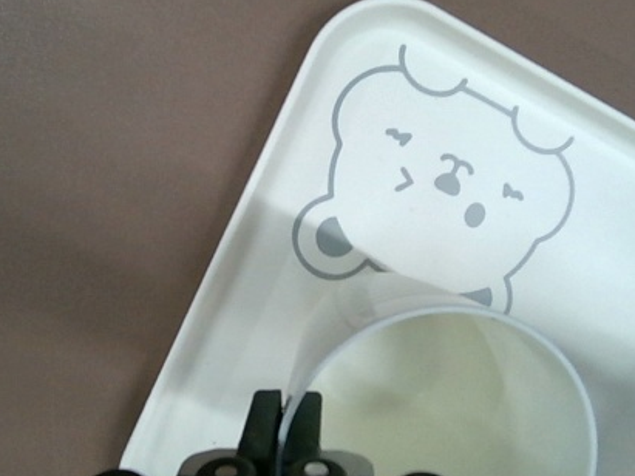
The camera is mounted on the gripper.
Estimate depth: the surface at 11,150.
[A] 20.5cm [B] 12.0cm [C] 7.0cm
[A] 20.5cm

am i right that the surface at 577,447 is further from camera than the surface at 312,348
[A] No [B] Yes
[A] No

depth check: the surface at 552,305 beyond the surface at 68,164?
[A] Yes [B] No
[A] Yes

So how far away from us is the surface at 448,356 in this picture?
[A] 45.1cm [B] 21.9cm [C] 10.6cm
[B] 21.9cm

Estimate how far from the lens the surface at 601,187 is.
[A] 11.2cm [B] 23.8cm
[B] 23.8cm

